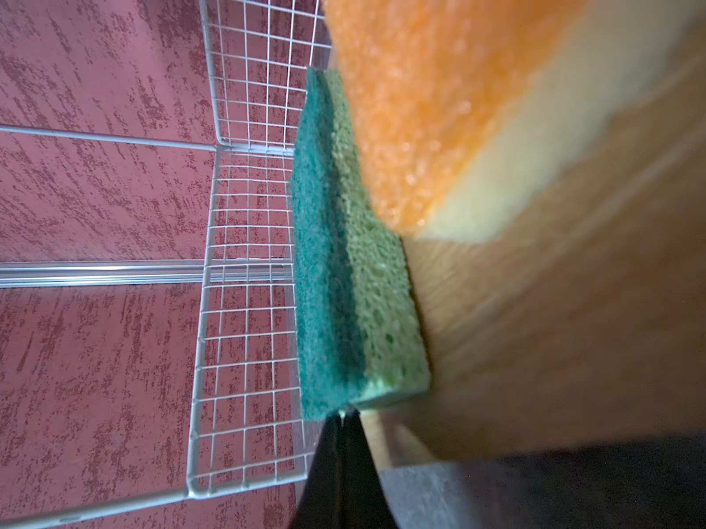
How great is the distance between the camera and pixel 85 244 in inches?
19.18

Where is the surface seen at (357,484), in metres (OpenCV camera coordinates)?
(0.001, 0.044, 0.065)

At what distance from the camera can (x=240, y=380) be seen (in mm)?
572

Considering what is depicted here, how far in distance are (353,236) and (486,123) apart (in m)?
0.046

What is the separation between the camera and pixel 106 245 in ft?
1.645

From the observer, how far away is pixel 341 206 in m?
0.090

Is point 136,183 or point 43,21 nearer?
point 43,21

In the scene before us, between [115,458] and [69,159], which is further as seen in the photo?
[115,458]

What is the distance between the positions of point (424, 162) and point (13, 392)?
744 millimetres

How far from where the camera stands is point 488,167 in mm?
47

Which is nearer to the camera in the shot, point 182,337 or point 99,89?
point 99,89

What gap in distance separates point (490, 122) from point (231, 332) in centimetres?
64.4

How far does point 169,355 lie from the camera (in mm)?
559

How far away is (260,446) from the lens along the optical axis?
1.745 feet

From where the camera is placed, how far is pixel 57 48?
0.245 meters

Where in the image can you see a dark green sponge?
[332, 283]

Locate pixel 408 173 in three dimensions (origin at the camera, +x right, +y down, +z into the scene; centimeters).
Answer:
(1.0, -1.6, 5.6)

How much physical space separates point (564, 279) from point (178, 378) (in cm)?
65.0
